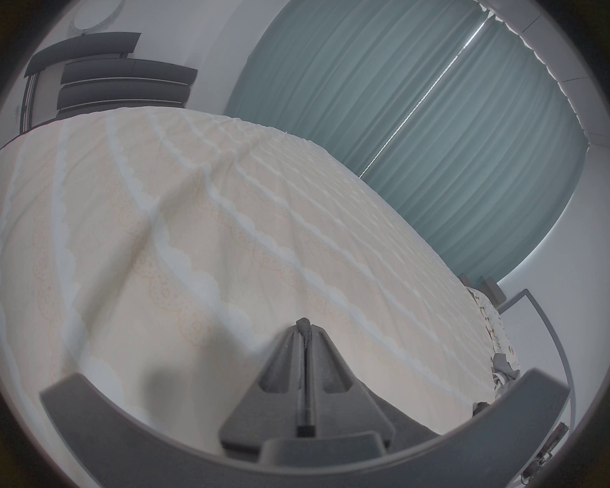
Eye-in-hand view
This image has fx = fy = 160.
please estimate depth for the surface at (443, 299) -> Its depth is about 14.8 in.
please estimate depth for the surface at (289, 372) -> Its depth is about 2.2 in.
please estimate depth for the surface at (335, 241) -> Its depth is about 9.0 in.
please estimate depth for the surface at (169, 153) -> Its depth is about 6.0 in.
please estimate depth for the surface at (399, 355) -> Its depth is about 5.6 in.
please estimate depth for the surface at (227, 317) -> Its depth is about 3.6 in.
